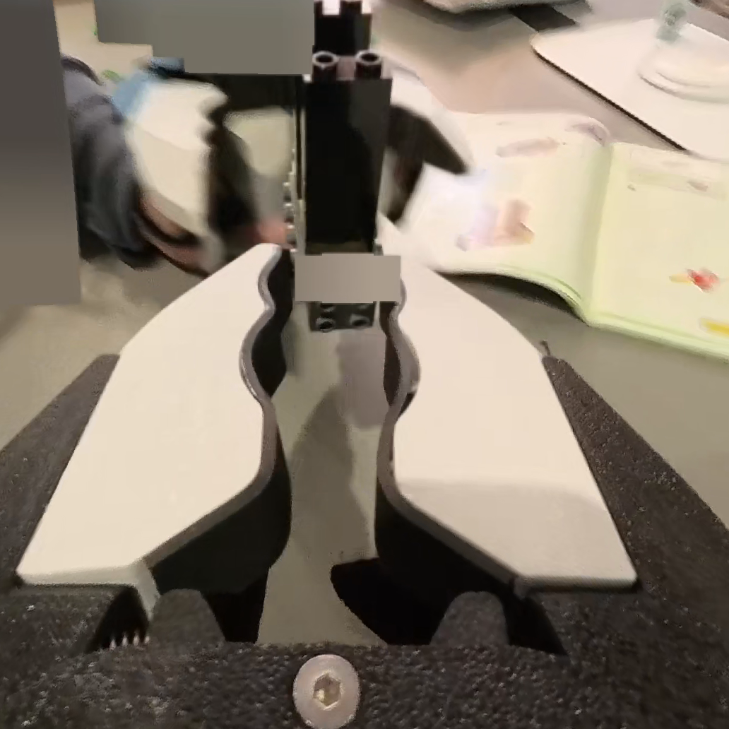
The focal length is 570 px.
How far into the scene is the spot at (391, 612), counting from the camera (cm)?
19.5 cm
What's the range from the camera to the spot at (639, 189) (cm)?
34.4 cm
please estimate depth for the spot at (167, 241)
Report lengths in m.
0.263 m
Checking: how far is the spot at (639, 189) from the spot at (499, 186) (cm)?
9.1 cm
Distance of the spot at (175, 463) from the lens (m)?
0.076 m
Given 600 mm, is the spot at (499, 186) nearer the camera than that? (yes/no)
Yes
